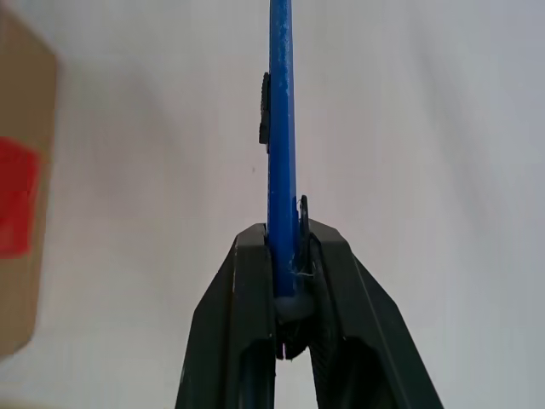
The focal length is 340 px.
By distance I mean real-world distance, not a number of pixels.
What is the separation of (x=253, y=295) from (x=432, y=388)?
34mm

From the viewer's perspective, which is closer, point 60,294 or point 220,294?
point 220,294

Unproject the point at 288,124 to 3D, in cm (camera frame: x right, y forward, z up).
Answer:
(0.6, 9.2, 2.2)

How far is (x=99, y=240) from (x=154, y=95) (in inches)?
3.67

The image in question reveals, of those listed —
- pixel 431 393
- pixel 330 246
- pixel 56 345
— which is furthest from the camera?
pixel 56 345

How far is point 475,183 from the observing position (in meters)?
0.226

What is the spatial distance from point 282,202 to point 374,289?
0.030 m

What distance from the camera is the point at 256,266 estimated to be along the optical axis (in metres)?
0.070

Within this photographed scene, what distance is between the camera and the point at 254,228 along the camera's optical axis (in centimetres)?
8.7

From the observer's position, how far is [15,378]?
7.03 inches

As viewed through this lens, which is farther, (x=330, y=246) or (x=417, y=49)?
(x=417, y=49)

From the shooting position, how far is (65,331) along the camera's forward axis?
18.5 cm

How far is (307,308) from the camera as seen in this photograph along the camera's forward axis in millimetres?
71

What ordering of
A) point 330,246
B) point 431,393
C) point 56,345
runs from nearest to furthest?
point 431,393 < point 330,246 < point 56,345

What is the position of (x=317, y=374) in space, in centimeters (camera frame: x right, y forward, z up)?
(1.1, 7.0, -3.5)

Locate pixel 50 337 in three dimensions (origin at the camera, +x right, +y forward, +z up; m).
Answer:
(-0.118, 0.184, -0.073)

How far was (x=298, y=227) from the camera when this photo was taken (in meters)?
0.083

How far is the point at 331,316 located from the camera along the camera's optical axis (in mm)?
62

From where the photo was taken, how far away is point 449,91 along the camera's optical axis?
229 mm

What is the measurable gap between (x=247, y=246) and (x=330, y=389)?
3.3cm

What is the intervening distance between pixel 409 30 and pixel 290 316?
23.5 cm

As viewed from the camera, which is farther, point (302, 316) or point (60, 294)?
point (60, 294)
